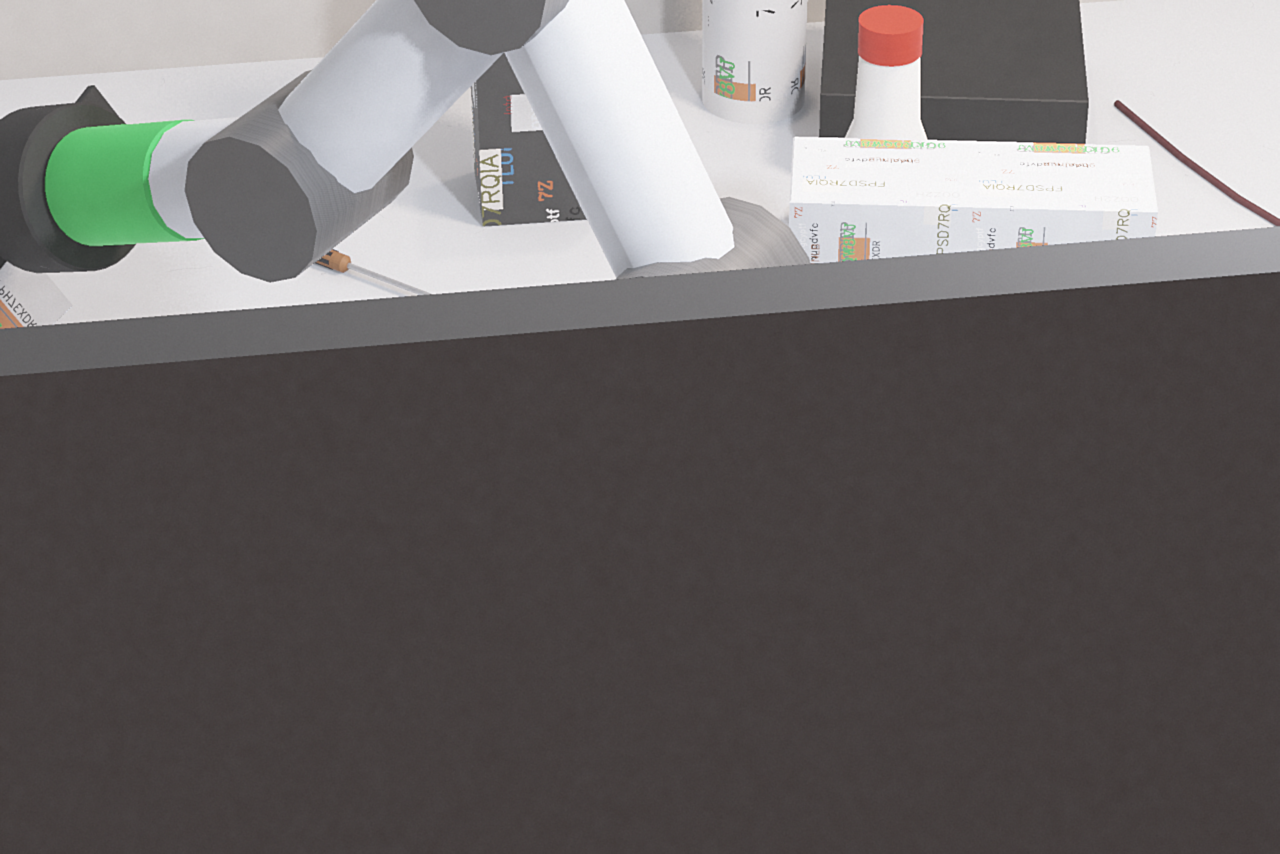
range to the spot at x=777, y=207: 1.8 meters.
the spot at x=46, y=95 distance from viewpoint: 1.9 meters.
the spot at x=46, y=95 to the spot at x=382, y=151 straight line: 0.6 meters.
